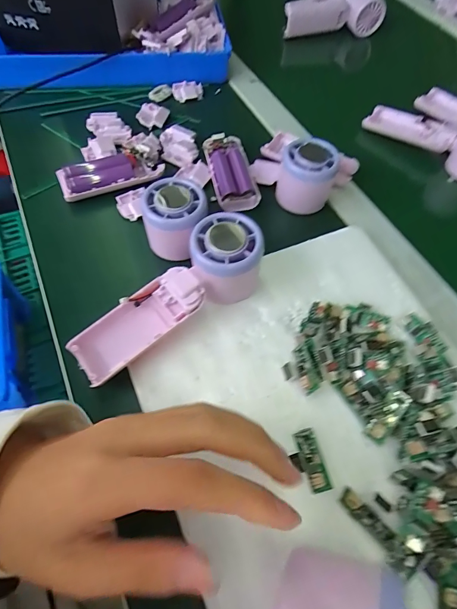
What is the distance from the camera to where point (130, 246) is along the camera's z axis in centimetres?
41.1

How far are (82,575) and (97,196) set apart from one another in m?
0.322

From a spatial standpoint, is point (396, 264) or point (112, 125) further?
point (112, 125)

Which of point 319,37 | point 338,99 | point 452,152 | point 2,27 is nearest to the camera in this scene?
point 452,152

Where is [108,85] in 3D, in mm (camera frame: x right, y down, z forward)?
(-156, -286, 465)

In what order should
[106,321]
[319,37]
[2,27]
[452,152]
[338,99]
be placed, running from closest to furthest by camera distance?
1. [106,321]
2. [452,152]
3. [2,27]
4. [319,37]
5. [338,99]

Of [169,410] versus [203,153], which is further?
[203,153]

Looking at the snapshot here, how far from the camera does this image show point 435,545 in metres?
0.218

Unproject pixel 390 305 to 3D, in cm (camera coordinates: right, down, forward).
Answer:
(14.1, 0.0, 31.5)

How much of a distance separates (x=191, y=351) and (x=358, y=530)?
6.37 inches

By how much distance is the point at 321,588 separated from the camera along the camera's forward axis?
175 mm

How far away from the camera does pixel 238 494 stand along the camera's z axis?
0.512 ft

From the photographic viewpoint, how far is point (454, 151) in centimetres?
41.2

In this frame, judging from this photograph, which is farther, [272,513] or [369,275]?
[369,275]

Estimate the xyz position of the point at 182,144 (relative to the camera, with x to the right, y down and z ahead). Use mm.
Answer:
(-53, -185, 411)

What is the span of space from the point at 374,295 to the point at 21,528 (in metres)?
0.290

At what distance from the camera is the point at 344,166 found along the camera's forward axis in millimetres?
394

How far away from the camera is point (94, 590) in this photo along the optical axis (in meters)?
0.159

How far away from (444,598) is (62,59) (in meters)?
0.604

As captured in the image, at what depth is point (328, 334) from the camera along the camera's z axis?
0.291 m

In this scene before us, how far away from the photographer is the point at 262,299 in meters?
0.309

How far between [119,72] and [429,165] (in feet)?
1.366

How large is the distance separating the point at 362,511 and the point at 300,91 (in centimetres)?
66.3
